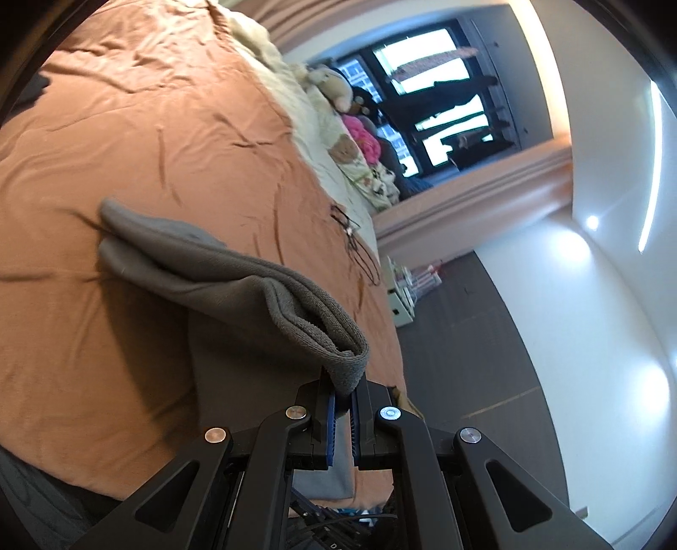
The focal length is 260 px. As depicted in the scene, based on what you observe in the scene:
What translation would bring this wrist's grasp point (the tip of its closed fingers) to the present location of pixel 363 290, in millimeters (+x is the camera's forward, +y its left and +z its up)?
(786, -85, 38)

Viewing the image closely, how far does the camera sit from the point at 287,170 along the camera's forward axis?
75.4 centimetres

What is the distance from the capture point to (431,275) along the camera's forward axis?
2030 millimetres

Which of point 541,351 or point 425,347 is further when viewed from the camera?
point 425,347

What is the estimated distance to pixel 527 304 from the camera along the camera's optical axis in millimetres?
1589

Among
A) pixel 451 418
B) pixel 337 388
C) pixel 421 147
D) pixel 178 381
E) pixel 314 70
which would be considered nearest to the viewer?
pixel 337 388

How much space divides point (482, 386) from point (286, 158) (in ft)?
5.625

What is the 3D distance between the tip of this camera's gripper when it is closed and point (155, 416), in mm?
226

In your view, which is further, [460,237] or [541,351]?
[460,237]

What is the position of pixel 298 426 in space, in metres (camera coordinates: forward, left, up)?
(0.072, 0.012, -0.041)

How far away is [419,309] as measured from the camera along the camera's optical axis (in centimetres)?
207.1

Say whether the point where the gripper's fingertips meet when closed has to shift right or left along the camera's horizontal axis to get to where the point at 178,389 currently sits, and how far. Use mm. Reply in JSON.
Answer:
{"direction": "left", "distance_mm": 182}

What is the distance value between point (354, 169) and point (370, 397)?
180.0 cm

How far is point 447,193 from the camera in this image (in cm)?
161.1

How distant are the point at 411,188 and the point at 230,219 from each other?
200.9 centimetres

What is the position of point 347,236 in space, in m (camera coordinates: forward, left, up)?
(1.040, -0.033, 0.226)

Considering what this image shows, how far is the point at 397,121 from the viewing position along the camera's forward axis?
5.818 feet

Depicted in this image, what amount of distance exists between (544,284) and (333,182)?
68.91 inches

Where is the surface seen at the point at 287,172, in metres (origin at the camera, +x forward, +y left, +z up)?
(0.752, 0.164, 0.378)

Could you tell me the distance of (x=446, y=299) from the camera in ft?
6.545

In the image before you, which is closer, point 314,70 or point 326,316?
point 326,316

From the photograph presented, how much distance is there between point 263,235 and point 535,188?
214.0 centimetres

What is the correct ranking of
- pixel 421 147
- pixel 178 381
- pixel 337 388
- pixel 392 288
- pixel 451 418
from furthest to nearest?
pixel 421 147 → pixel 392 288 → pixel 451 418 → pixel 178 381 → pixel 337 388

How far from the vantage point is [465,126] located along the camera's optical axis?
1.730 meters

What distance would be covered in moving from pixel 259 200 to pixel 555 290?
82.18 inches

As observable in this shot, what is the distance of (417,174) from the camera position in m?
2.527

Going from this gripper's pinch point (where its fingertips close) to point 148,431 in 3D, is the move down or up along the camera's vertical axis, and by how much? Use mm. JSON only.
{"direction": "down", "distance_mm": 108}
